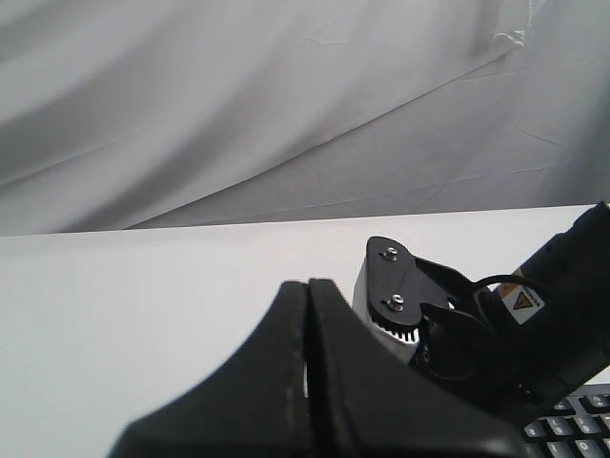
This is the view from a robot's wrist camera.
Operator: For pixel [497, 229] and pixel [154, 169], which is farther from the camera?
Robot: pixel [154, 169]
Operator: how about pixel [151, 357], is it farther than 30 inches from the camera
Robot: nope
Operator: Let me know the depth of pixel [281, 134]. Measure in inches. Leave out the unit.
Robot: 28.6
